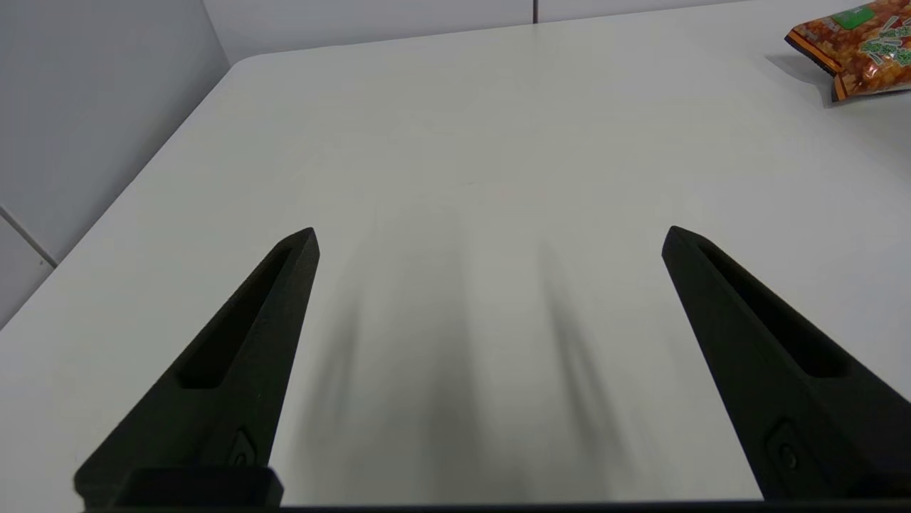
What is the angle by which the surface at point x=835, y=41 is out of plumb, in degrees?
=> 34
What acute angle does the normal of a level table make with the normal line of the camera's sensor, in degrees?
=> 48
